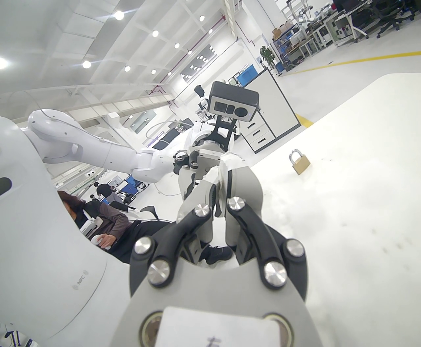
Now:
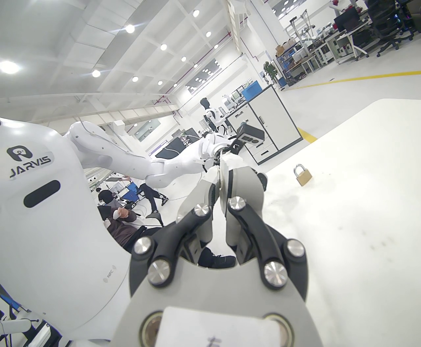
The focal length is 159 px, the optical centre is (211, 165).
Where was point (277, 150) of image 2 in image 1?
[275, 137]
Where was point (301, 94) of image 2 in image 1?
[299, 79]
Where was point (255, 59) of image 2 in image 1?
[251, 44]
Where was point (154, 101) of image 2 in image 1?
[148, 91]
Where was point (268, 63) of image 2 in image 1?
[265, 48]
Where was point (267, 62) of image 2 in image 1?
[263, 46]
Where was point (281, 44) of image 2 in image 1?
[278, 27]
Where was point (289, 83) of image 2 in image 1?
[287, 68]
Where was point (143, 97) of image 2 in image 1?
[137, 88]
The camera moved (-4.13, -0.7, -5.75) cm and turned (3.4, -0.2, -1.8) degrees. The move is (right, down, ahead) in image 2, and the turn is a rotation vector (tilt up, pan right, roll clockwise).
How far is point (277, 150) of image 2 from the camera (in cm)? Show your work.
Same point in image 1: (275, 137)
Lens distortion: small
With the camera's turn undone = (275, 137) rotated by (-3.4, 0.2, 1.8) degrees = (276, 149)
Disparity in x = 276 − 277 = -1 px, too small to triangulate
Depth by eye ≈ 228.5 cm
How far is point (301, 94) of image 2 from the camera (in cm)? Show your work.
Same point in image 1: (299, 79)
Lens distortion: small
With the camera's turn undone = (299, 79) rotated by (-3.4, 0.2, 1.8) degrees = (300, 93)
Disparity in x = 300 − 301 = -1 px, too small to triangulate
Depth by eye ≈ 422.8 cm
